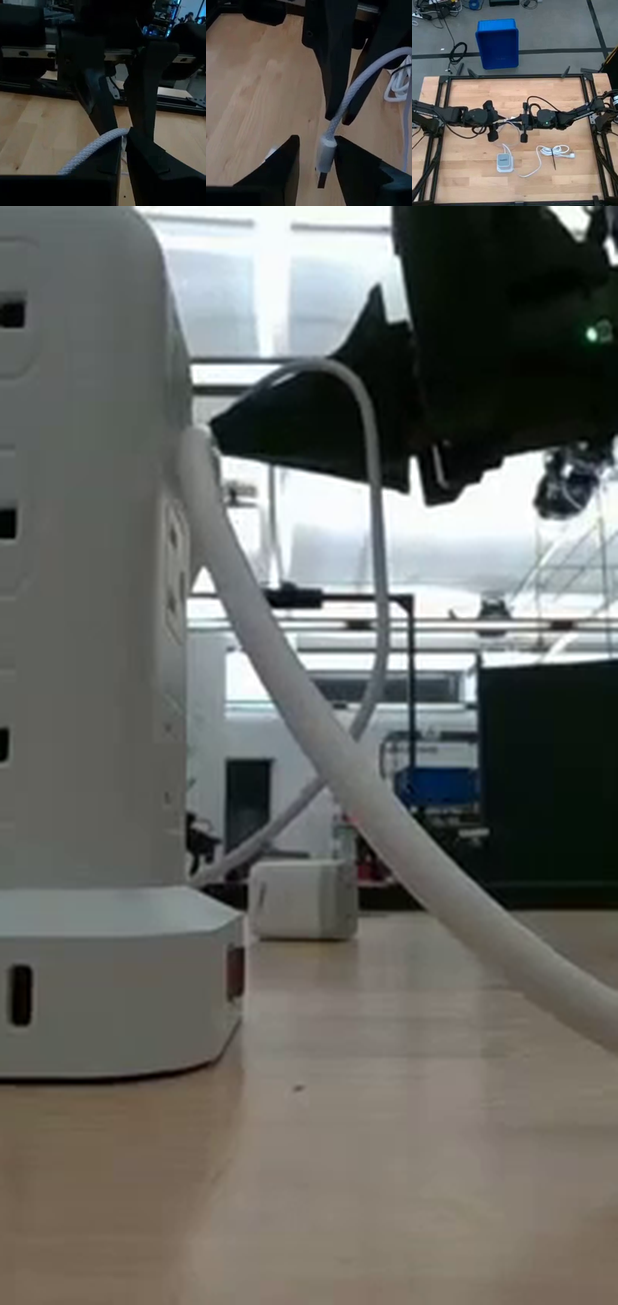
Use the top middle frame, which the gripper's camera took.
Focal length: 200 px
Gripper frame: the small white plug at [325, 154]'s up/down offset from the tool axis? (in mm) Answer in JSON. Use signs: + is up.
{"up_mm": -1}
Left or right of the gripper: the USB at [355, 90]? Answer in JSON.
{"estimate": "right"}
Exercise: find the lateral displacement from the fingertips to the small white plug at [325, 154]. (in mm) Answer in JSON. Count right as positive.
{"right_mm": 5}
